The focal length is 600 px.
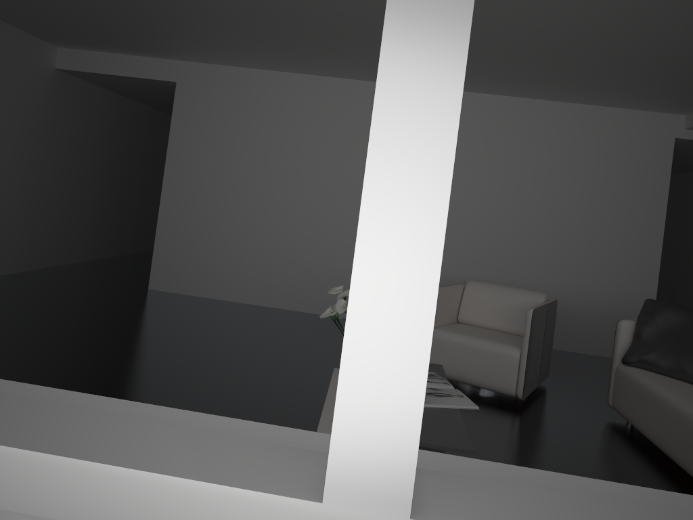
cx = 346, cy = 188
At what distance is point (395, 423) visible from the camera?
0.54 meters

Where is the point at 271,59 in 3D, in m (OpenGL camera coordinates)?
(-0.73, 1.27, -5.85)

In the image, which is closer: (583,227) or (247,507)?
(247,507)

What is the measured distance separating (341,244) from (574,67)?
2853 millimetres

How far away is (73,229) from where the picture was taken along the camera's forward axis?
24.3 ft

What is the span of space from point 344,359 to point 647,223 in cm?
620

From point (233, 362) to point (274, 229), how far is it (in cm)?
231

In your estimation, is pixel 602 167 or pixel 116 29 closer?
pixel 116 29

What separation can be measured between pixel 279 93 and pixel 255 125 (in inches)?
16.9

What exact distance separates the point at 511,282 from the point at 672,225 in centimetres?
429

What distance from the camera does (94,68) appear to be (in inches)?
259

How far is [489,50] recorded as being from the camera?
15.0 ft

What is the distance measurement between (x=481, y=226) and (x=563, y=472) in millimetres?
3307

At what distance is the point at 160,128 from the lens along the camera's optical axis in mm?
9552

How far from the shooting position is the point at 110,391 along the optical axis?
130 inches

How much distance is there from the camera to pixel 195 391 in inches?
136

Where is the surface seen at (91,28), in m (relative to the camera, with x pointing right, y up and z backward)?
(-2.37, 1.48, -5.54)

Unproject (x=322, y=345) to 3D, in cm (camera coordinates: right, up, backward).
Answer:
(-20, -130, -494)

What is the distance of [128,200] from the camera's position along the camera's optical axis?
8765mm

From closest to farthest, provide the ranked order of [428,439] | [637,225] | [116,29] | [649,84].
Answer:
[428,439] < [649,84] < [116,29] < [637,225]

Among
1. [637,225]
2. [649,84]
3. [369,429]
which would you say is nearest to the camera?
[369,429]

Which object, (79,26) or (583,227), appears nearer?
(79,26)

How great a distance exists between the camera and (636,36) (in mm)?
3845
